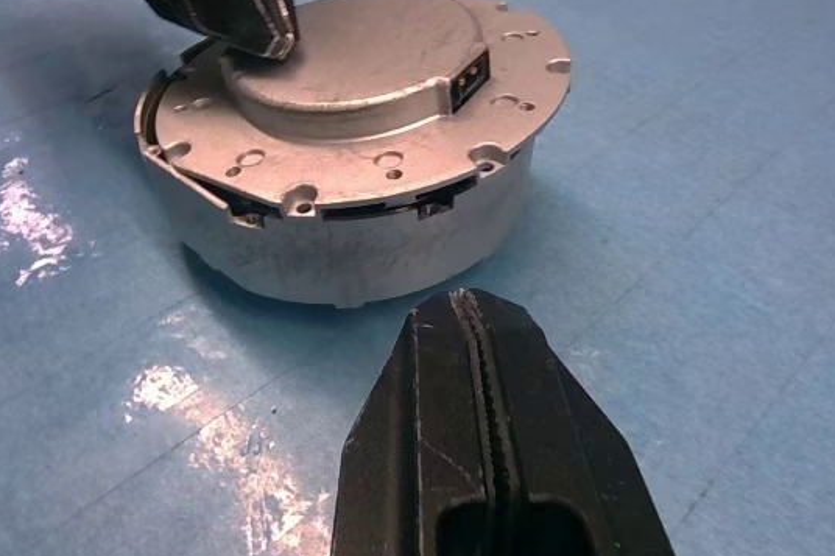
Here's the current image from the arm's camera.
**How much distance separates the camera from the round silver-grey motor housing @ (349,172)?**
12.5 cm

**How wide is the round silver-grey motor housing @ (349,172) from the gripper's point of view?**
9.8 cm

